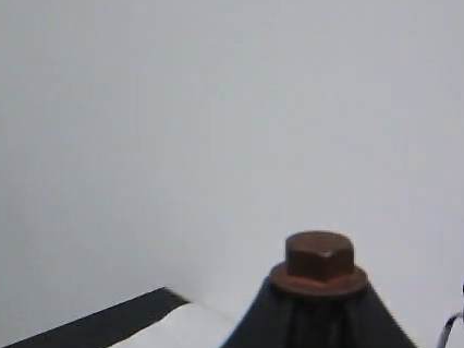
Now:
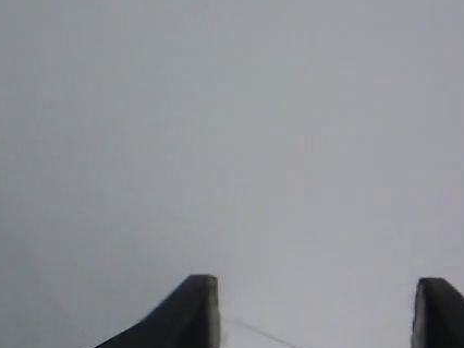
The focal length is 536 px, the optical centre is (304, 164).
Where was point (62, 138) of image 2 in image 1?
[75, 107]
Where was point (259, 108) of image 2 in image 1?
[274, 101]
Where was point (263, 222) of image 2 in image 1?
[262, 213]
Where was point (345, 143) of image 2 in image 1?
[354, 145]
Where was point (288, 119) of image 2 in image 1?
[300, 115]
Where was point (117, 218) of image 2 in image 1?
[117, 193]
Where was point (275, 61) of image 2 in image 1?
[295, 57]
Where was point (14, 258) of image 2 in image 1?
[9, 221]
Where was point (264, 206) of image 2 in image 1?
[265, 198]
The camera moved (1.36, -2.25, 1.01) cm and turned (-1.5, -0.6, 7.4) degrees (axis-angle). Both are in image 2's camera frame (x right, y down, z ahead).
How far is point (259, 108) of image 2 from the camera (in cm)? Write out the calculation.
In image 1: (274, 101)
Lens distortion: small
With the camera's turn undone = (274, 101) rotated by (1.5, 0.6, -7.4) degrees = (271, 91)
Disparity in y = 91 - 108 = -17 px
Pixels from centre = 91 - 164 = -73 px
Depth = (focal length · move down - pixels from centre · move ahead) / disparity = (536 · (-2.25) - (-73) · 1.01) / (-17) = (-1206 - (-73.73)) / (-17) = -1132.27 / (-17) = 66.6 cm
